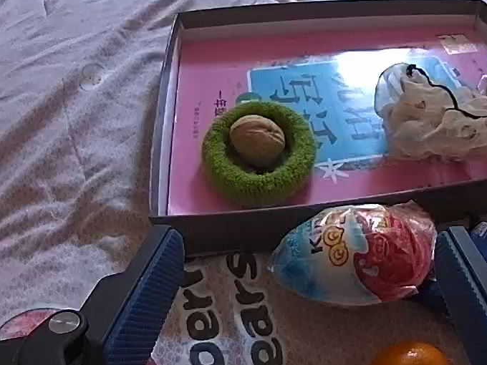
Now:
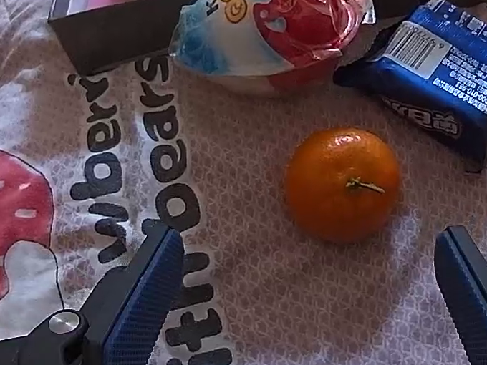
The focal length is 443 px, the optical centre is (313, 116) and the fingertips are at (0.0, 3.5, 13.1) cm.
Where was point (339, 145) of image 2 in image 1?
[411, 361]
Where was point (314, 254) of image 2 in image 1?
out of view
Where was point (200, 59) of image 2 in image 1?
[302, 286]
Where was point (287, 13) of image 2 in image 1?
[380, 262]
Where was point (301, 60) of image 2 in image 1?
[387, 296]
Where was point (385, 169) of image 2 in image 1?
out of view
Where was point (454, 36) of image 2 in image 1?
out of view
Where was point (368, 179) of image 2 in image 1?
out of view
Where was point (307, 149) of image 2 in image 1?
[384, 359]
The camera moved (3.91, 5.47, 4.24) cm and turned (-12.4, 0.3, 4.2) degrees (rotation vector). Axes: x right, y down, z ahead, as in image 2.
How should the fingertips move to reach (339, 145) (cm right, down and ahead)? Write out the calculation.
Same point in image 1: (411, 361)
Lens distortion: too large to triangulate
Estimated depth ≈ 14.4 cm
Right of the camera = (x - centre x) · depth / focal length = (339 - 313) · 14.4 / 443 = 0.8 cm
Down from the camera = (y - centre y) · depth / focal length = (145 - 116) · 14.4 / 443 = 0.9 cm
Offset = (right, down, depth) - fingertips = (0.8, 0.9, 14.4) - (0.0, 3.5, 13.1) = (0.8, -2.6, 1.3) cm
Between the fingers? no
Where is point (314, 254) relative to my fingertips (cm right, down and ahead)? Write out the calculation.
Same point in image 1: out of view, so can't triangulate
Estimated depth ≈ 14.9 cm
Right of the camera ≈ 0.0 cm
Down from the camera ≈ 4.8 cm
Offset = (right, down, depth) - fingertips = (0.0, 4.8, 14.9) - (0.0, 3.5, 13.1) = (0.0, 1.3, 1.8) cm
Between the fingers? maybe
